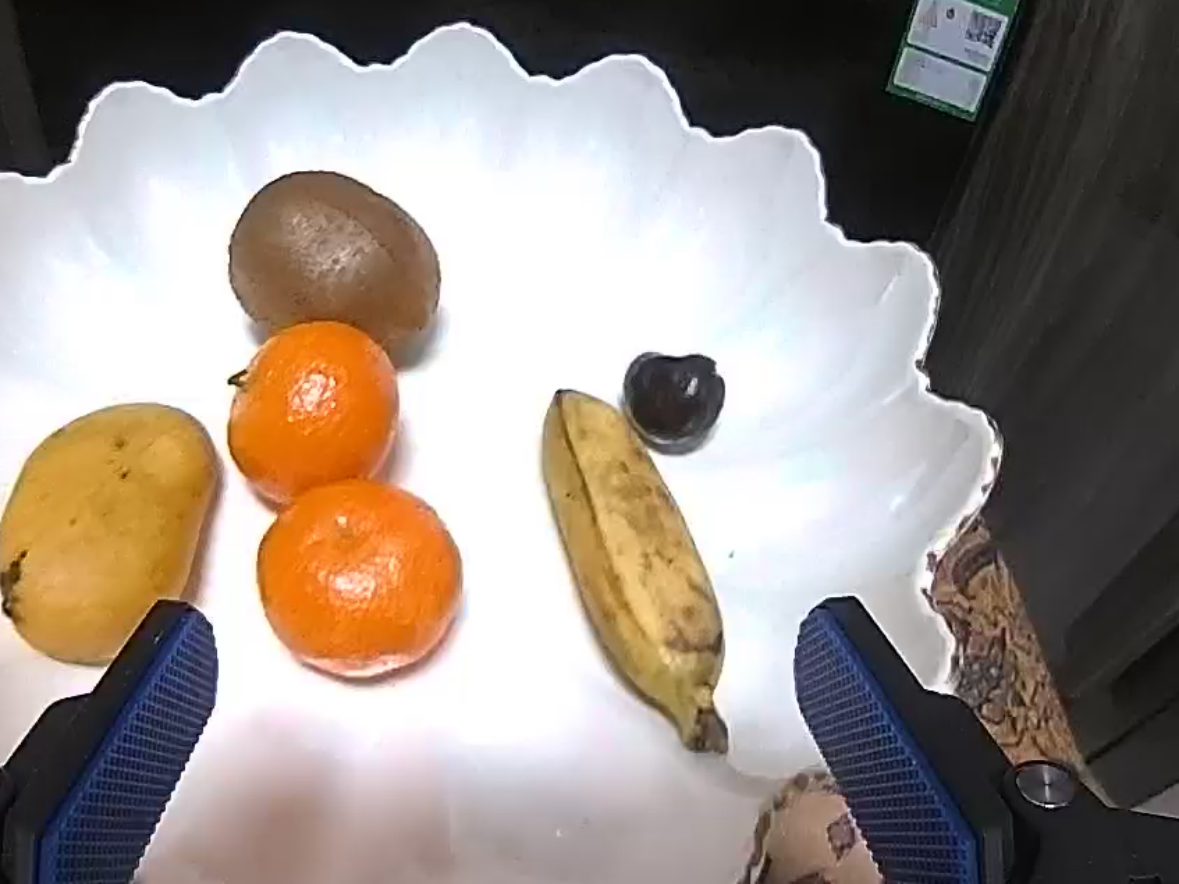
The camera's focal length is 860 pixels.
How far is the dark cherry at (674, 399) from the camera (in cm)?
24.3
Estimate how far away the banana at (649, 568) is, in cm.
20.0
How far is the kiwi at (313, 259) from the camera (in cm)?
24.9
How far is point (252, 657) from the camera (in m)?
0.195
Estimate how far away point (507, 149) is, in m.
0.292
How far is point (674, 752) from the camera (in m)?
0.171
